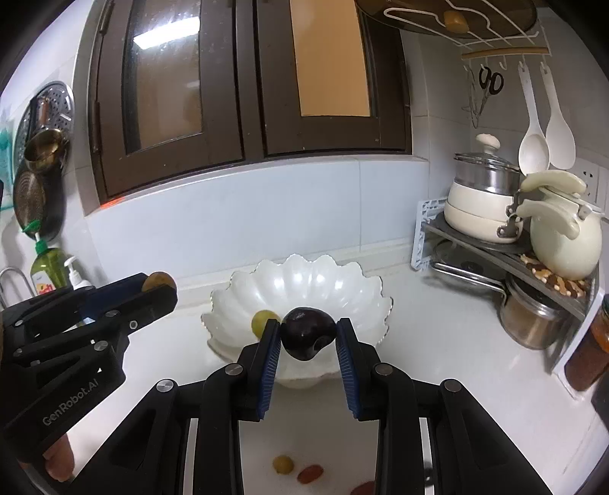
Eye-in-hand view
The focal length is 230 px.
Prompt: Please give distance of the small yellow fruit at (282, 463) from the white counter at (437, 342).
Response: roughly 28.6 cm

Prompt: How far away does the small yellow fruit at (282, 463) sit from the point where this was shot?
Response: roughly 17.5 cm

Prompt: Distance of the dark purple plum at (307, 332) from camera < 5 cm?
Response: no

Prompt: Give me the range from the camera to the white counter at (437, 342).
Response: roughly 32.0 cm

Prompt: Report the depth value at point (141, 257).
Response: roughly 40.1 cm

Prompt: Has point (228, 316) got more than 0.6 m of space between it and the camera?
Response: no

